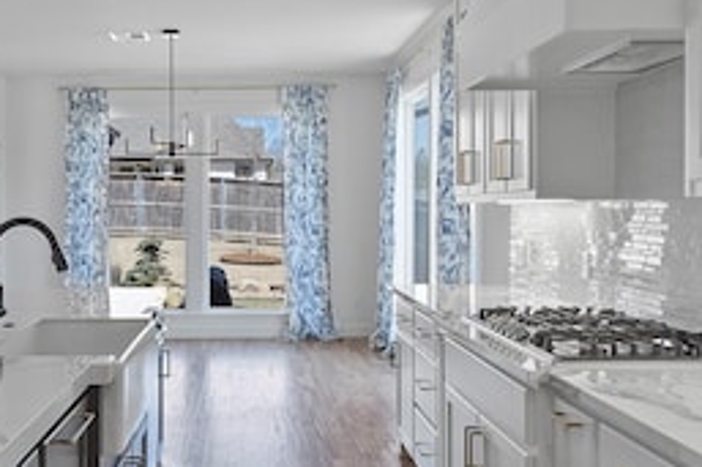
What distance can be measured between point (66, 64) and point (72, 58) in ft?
1.11

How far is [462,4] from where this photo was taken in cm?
476

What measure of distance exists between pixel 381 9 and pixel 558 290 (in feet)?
9.03

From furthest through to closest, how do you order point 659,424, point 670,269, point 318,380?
point 318,380 → point 670,269 → point 659,424

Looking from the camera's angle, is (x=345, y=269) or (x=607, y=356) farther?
(x=345, y=269)

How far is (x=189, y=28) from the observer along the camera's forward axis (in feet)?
21.9

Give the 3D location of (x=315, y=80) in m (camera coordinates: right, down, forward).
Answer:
(-0.38, -1.51, 9.14)

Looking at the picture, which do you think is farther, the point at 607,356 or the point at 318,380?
the point at 318,380

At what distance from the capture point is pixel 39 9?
597 centimetres

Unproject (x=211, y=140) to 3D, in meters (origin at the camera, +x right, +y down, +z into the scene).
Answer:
(-1.45, -0.95, 9.31)

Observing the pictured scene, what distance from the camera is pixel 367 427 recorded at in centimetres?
548

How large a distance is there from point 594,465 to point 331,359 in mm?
5846

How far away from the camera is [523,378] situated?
7.97ft

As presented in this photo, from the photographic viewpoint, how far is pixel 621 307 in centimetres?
350

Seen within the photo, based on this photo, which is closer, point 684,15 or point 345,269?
point 684,15

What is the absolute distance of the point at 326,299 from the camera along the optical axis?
902 centimetres

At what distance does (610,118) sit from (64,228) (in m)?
6.50

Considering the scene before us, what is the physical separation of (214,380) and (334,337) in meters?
2.42

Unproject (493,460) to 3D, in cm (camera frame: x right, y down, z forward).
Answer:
(40, 67, 278)

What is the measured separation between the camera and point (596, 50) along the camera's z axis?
8.98ft

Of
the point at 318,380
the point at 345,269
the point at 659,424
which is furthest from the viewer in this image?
the point at 345,269

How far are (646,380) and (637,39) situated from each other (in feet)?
2.94

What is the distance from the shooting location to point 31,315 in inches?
127
